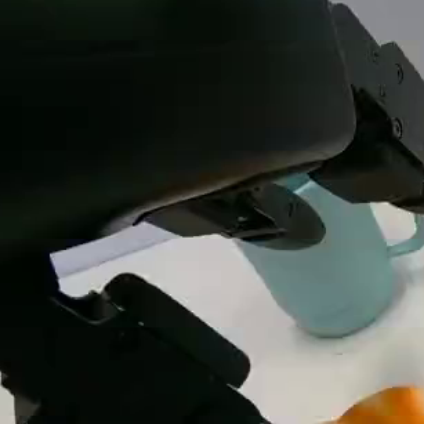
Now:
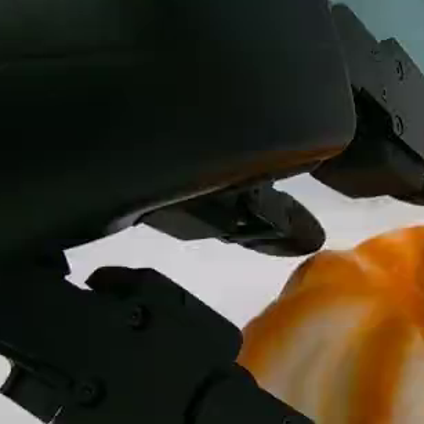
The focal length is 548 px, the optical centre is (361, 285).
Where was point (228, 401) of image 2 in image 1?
on the gripper
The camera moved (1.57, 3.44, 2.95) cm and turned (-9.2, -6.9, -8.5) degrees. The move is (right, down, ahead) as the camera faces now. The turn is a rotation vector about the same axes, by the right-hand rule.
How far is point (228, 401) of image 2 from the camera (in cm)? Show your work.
Match in image 1: it moves with the camera, so can't triangulate
Estimated depth ≈ 10.1 cm
